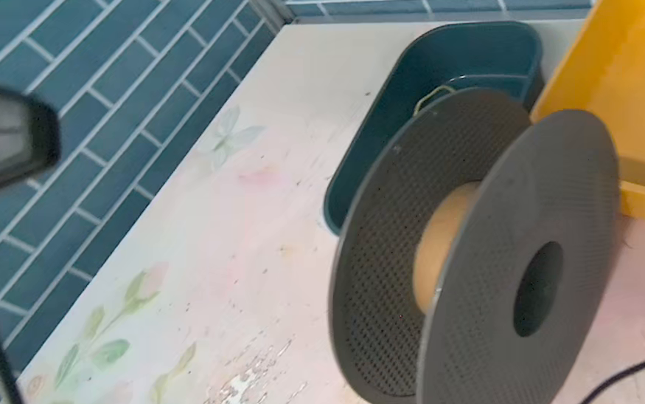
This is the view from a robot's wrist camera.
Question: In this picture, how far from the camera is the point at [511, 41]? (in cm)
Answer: It's roughly 46.6 cm from the lens.

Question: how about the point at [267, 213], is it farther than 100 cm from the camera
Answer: no

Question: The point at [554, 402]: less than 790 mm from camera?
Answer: yes

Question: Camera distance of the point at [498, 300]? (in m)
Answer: I'd estimate 0.239 m.

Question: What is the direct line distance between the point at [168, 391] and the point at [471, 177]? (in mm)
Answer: Roughly 396 mm.

